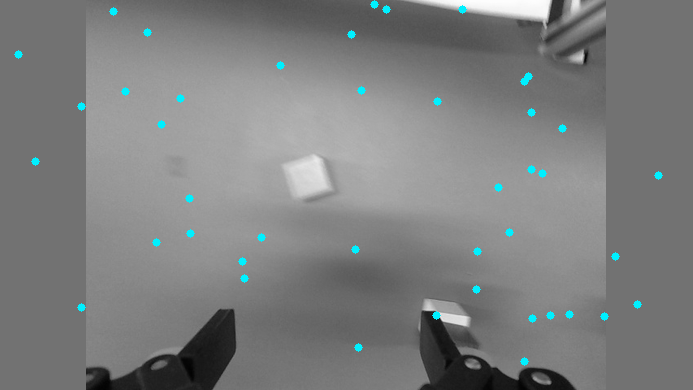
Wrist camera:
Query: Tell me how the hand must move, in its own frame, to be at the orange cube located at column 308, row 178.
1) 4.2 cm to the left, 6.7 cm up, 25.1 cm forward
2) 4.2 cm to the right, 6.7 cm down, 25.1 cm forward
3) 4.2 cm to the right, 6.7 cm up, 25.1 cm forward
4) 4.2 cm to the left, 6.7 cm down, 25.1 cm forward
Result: 1
